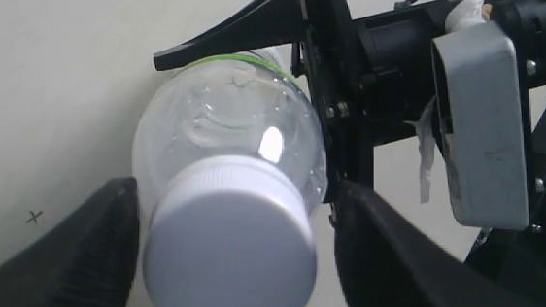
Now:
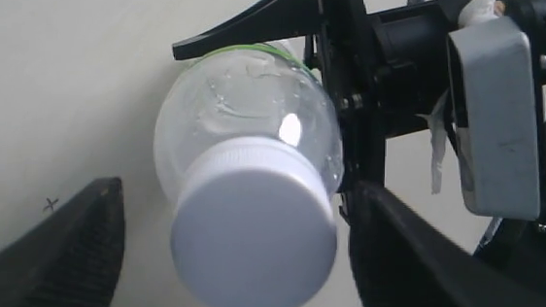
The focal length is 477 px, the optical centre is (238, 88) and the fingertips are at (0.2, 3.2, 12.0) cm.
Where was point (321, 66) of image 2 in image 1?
[307, 73]
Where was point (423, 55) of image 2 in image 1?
[409, 61]
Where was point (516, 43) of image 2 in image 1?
[501, 48]
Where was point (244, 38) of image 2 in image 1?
[228, 46]
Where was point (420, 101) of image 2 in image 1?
[407, 108]
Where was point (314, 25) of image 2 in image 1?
[298, 32]
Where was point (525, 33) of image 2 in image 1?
[510, 38]
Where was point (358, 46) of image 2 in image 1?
[343, 52]
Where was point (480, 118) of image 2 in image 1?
[465, 126]
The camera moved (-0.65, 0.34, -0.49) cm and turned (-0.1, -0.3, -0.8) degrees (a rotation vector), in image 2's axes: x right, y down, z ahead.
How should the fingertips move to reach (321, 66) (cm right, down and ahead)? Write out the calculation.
In image 1: (307, 73)
Lens distortion: small
Corrected for the turn = (307, 73) rotated by (0.1, 0.3, 0.8) degrees = (310, 73)
Shift in x = 310 - 321 = -11 px
Pixels from centre = 310 - 238 = 72 px
Depth = (focal length * move right - pixels from centre * move ahead) / shift = (477 * (-0.65) - 72 * (-0.49)) / (-11) = (-310.05 - (-35.28)) / (-11) = -274.77 / (-11) = 25.0 cm
Right of the camera = (x - centre x) * depth / focal length = (321 - 238) * 25.0 / 477 = 4.4 cm
Down from the camera = (y - centre y) * depth / focal length = (66 - 88) * 25.0 / 477 = -1.2 cm
Offset = (right, down, depth) - fingertips = (4.4, -1.2, 25.0) - (0.2, 3.2, 12.0) = (4.2, -4.4, 13.0) cm
Would the fingertips close on that exact spot? no
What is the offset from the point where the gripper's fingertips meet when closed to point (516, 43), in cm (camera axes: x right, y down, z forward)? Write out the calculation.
In image 1: (501, 48)
Lens distortion: small
Corrected for the turn = (501, 48) rotated by (0.1, 0.3, 0.8) degrees = (505, 51)
Shift in x = 505 - 516 = -11 px
Pixels from centre = 505 - 238 = 267 px
Depth = (focal length * move right - pixels from centre * move ahead) / shift = (477 * (-0.65) - 267 * (-0.49)) / (-11) = (-310.05 - (-130.83)) / (-11) = -179.22 / (-11) = 16.3 cm
Right of the camera = (x - centre x) * depth / focal length = (516 - 238) * 16.3 / 477 = 9.5 cm
Down from the camera = (y - centre y) * depth / focal length = (43 - 88) * 16.3 / 477 = -1.5 cm
Offset = (right, down, depth) - fingertips = (9.5, -1.5, 16.3) - (0.2, 3.2, 12.0) = (9.3, -4.7, 4.3) cm
Would the fingertips close on that exact spot? no
